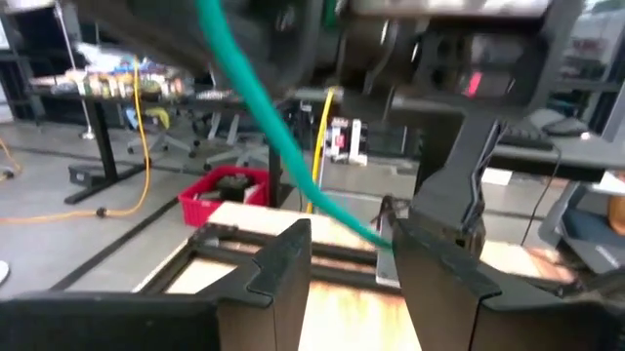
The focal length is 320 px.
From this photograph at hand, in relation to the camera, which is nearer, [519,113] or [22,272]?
[519,113]

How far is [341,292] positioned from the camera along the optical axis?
0.441m

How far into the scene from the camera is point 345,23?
92 millimetres

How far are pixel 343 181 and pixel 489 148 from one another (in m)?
2.314

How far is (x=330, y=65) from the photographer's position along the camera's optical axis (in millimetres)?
98

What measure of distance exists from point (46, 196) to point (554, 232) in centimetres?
312.2

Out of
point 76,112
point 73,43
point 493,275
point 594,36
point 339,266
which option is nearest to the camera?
point 493,275

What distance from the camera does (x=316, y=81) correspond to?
0.330ft

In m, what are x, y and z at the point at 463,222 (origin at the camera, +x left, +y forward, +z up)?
(-0.172, 0.366, -0.051)

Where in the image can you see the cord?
(264, 116)

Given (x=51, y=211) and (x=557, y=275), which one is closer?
(x=557, y=275)

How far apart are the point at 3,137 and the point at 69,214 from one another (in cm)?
229.9

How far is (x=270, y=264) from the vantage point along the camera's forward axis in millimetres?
70

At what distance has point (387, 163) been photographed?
3.155 m

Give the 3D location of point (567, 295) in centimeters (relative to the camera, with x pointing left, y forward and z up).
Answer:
(-31.1, 38.5, -14.5)

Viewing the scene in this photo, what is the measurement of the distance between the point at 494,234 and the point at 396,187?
2.693 ft

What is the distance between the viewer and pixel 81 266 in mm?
1629

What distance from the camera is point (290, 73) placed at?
87mm
